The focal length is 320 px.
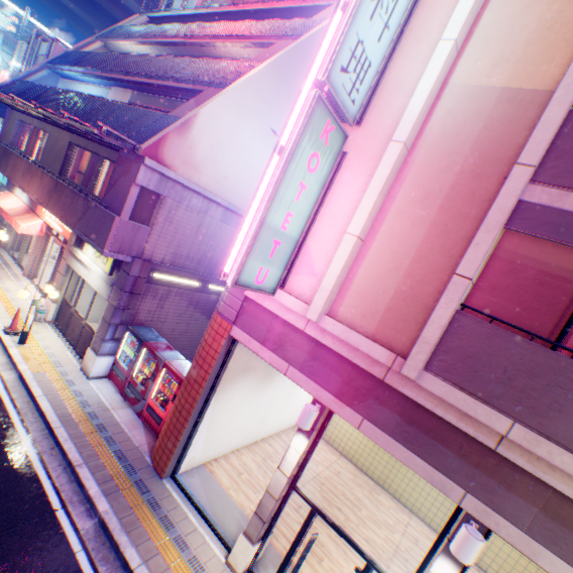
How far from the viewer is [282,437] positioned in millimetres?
12416

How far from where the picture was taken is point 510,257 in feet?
19.6

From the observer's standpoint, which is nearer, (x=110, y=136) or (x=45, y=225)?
(x=110, y=136)

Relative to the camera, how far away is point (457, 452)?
16.3 ft

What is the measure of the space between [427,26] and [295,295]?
217 inches

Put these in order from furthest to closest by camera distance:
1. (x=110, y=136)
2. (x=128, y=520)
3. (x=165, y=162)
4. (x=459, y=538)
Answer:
(x=110, y=136)
(x=165, y=162)
(x=128, y=520)
(x=459, y=538)

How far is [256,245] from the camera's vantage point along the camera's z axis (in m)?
5.58

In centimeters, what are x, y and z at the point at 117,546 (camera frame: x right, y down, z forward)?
(-336, 516, 607)

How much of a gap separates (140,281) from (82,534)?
6.73 m

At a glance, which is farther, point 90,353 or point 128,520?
point 90,353

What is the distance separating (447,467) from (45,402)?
389 inches

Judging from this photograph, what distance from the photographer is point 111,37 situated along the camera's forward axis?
789 inches

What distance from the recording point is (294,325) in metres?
6.74

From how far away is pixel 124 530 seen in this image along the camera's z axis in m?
6.36

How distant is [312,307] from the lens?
6.19 meters

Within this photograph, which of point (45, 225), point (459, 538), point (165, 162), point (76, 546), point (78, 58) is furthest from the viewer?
point (78, 58)

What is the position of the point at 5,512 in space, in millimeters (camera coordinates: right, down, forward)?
(-5417, 4367, 5834)

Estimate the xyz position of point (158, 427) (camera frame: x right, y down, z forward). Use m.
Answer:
(-3.76, 4.15, 9.19)

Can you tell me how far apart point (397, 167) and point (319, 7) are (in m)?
13.0

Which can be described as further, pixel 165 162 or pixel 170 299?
pixel 170 299

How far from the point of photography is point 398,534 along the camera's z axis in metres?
10.2

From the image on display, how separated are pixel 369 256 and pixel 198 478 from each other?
292 inches

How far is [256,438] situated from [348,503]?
12.0 feet
